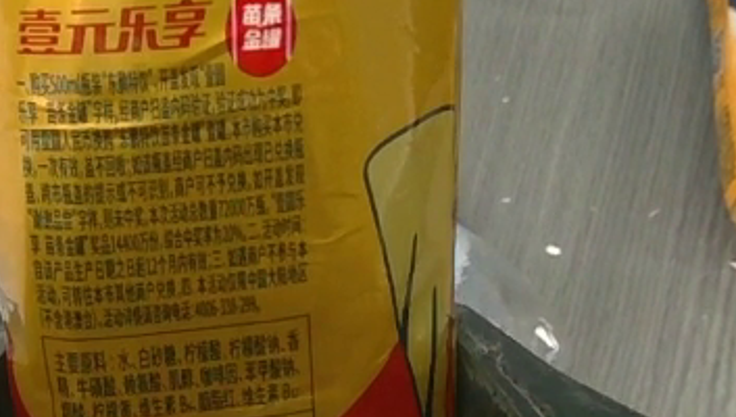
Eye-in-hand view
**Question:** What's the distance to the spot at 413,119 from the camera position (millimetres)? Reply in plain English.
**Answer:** The z-distance from the camera to the spot at 413,119 is 99 mm.

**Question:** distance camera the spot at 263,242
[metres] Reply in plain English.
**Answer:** The estimated depth of the spot at 263,242 from the camera is 0.093 m.

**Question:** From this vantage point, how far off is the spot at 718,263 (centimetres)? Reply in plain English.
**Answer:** The distance between the lens and the spot at 718,263 is 32.2 cm.

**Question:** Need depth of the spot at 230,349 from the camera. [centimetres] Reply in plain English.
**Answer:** The estimated depth of the spot at 230,349 from the camera is 9.5 cm.

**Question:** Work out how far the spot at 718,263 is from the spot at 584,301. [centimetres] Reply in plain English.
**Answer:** A straight line from the spot at 718,263 to the spot at 584,301 would be 4.6 cm long.

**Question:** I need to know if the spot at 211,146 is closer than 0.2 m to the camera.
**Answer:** yes

